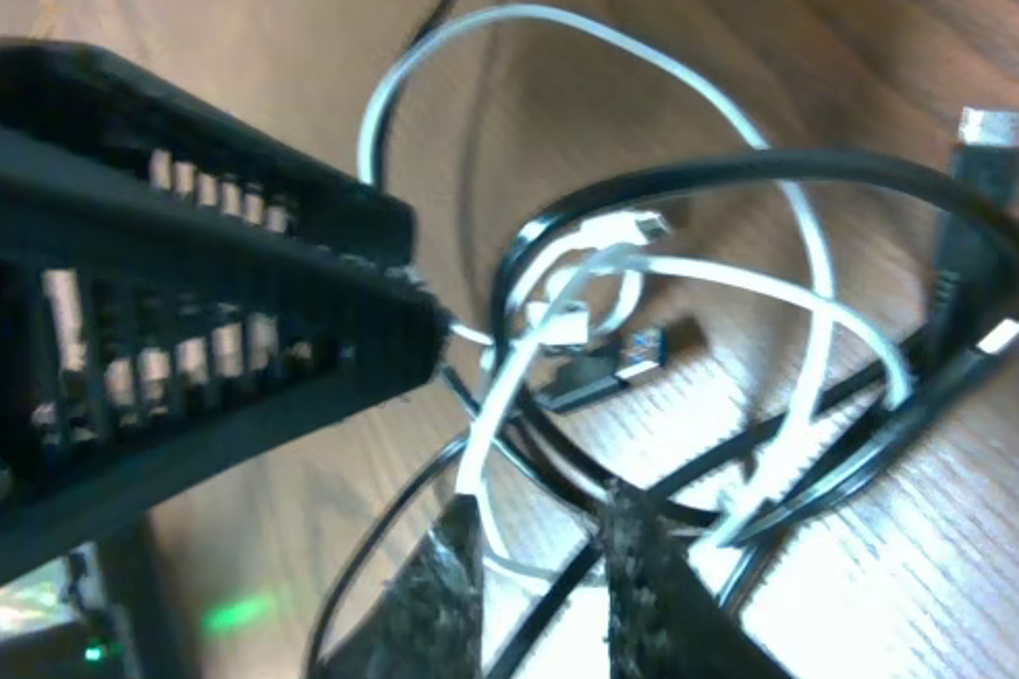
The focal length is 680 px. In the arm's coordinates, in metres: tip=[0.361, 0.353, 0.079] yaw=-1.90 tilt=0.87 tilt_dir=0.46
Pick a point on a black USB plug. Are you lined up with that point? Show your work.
Black USB plug: at (955, 264)
Where the gripper would land if lowered vertically: (745, 508)
Gap right in the image: about 0.045 m
Gap up in the image: about 0.051 m
Image right, in the arm's axes = (cos(yaw), sin(yaw)) = (cos(-1.90), sin(-1.90)) = (-0.323, -0.946)
Image up, in the arm's axes = (-sin(yaw), cos(yaw)) = (0.946, -0.323)
Move = gap right * image right + gap up * image up = 0.045 * (-0.323, -0.946) + 0.051 * (0.946, -0.323) = (0.034, -0.059) m
New position = tip + move = (0.361, 0.353) + (0.034, -0.059) = (0.395, 0.294) m
Distance to move = sqrt(0.034^2 + (-0.059)^2) = 0.068 m
Lined up (within 0.02 m)? 0.068 >= 0.02, so no
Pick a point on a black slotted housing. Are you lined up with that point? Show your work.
Black slotted housing: at (50, 125)
Where the gripper would land if lowered vertically: (745, 508)
Gap right in the image: about -0.081 m
Gap up in the image: about 0.074 m
Image right, in the arm's axes = (cos(yaw), sin(yaw)) = (cos(-1.90), sin(-1.90)) = (-0.323, -0.946)
Image up, in the arm's axes = (-sin(yaw), cos(yaw)) = (0.946, -0.323)
Move = gap right * image right + gap up * image up = -0.081 * (-0.323, -0.946) + 0.074 * (0.946, -0.323) = (0.096, 0.053) m
New position = tip + move = (0.361, 0.353) + (0.096, 0.053) = (0.457, 0.406) m
Distance to move = sqrt(0.096^2 + 0.053^2) = 0.110 m
Lined up (within 0.02 m)? 0.110 >= 0.02, so no
